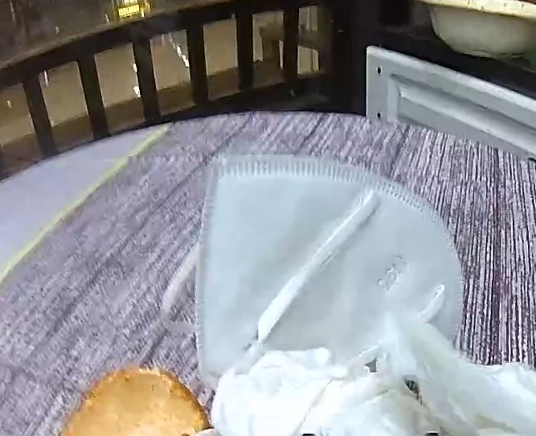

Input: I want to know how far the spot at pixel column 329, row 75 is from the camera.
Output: 144.6 cm
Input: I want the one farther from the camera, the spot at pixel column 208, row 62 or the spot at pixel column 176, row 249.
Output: the spot at pixel column 208, row 62
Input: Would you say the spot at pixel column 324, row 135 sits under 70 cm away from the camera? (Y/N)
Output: Y
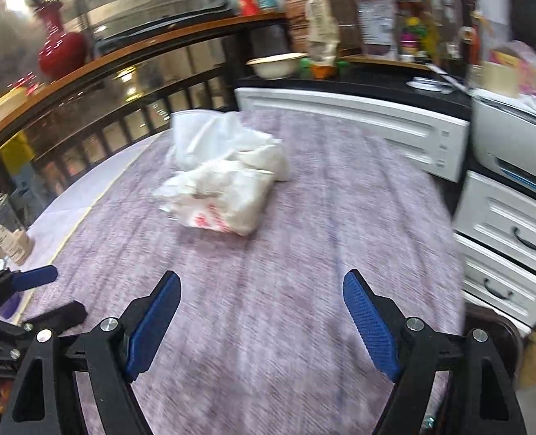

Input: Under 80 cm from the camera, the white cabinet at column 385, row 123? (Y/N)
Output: Y
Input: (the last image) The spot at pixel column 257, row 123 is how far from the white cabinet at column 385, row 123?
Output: 30.2 cm
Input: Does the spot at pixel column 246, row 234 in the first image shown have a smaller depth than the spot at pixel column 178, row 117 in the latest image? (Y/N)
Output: Y
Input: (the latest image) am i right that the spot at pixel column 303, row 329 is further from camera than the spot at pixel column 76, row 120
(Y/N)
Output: N
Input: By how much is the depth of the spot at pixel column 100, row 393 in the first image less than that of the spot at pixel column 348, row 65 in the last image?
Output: 54.2 cm
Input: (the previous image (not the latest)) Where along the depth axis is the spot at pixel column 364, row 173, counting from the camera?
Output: 17.0 cm
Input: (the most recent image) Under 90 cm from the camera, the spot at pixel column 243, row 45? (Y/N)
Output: N
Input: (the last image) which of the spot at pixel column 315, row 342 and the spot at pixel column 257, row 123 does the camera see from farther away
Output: the spot at pixel column 257, row 123
